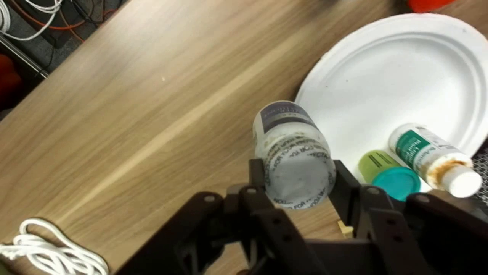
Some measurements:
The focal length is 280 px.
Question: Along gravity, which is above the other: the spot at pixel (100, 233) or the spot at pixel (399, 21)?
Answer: spot at pixel (399, 21)

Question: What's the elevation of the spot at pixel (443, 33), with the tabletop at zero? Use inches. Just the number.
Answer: 0.9

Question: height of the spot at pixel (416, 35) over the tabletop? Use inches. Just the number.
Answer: 0.7

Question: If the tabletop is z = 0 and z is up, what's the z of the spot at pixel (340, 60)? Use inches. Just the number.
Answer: 0.8

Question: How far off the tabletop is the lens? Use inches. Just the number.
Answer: 11.6

